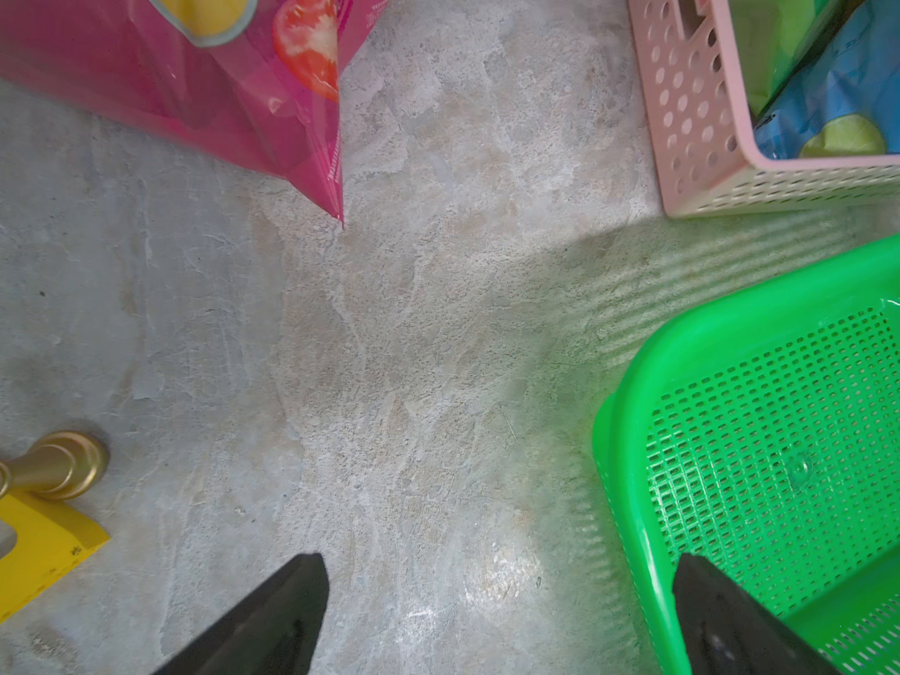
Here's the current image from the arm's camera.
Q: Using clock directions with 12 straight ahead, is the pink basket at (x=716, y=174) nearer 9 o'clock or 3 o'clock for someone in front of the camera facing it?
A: 9 o'clock
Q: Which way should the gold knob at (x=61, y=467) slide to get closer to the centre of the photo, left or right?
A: right
